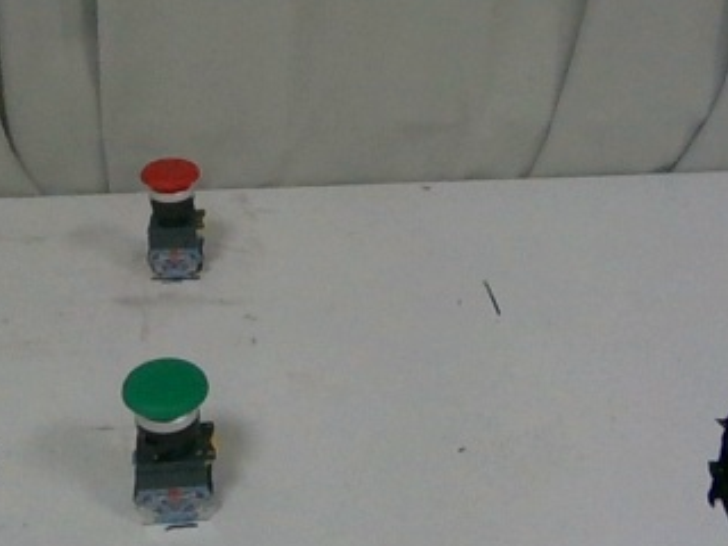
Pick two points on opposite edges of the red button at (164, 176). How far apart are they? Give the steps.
Real size ≈ 3.7 cm
Edges: (142, 176), (199, 176)
Apparent size = 199 − 142 = 57 px
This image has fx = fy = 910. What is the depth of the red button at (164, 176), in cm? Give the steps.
Distance from the camera = focal length × real size ÷ apparent size = 910 × 3.7 ÷ 57 = 59.1 cm
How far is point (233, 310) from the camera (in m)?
0.579
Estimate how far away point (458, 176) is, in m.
0.717
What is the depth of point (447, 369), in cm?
52.3
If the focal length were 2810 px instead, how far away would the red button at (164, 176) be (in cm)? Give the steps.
Distance from the camera = focal length × real size ÷ apparent size = 2810 × 3.7 ÷ 57 = 182.4 cm
